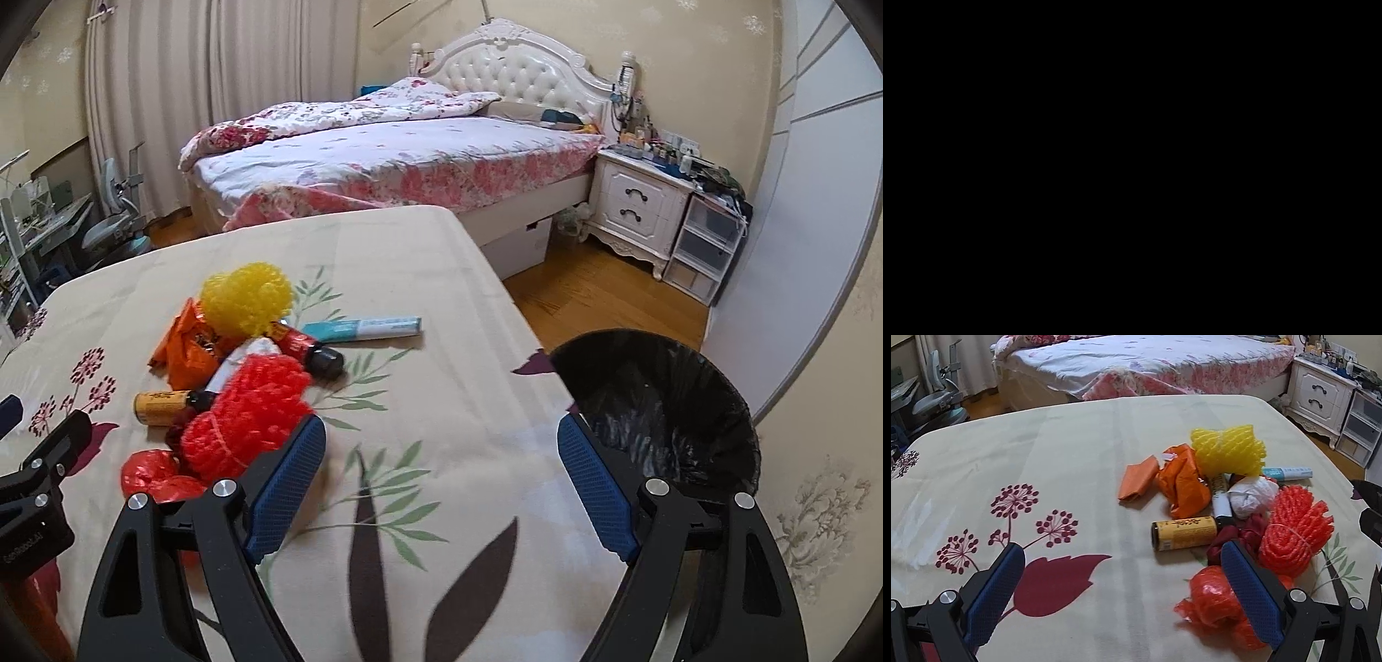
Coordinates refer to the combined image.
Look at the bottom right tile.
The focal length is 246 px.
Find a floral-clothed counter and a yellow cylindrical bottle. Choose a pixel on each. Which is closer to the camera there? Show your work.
Floral-clothed counter: at (1040, 456), depth ≈ 30.7 cm
Yellow cylindrical bottle: at (1182, 534), depth ≈ 18.0 cm
Depths: 18.0 < 30.7
Answer: yellow cylindrical bottle
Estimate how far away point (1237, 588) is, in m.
0.09
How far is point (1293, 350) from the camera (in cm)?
132.9
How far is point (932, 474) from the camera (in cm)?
29.2
